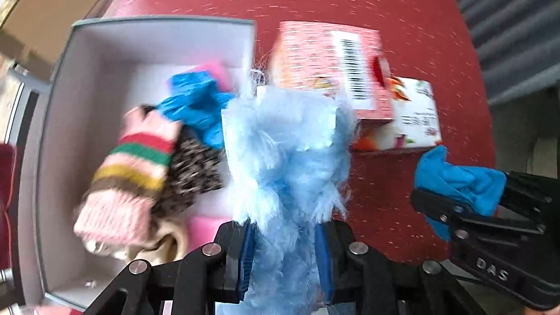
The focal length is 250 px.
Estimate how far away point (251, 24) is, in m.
0.213
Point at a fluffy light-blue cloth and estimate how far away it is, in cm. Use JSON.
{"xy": [285, 170], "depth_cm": 8.5}
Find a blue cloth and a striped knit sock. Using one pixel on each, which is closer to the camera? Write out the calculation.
Blue cloth: at (198, 103), depth ≈ 22.1 cm
Striped knit sock: at (129, 178), depth ≈ 19.9 cm
Compare the depths: 19.9 < 22.1
Answer: striped knit sock
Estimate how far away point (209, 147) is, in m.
0.243
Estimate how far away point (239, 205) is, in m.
0.087
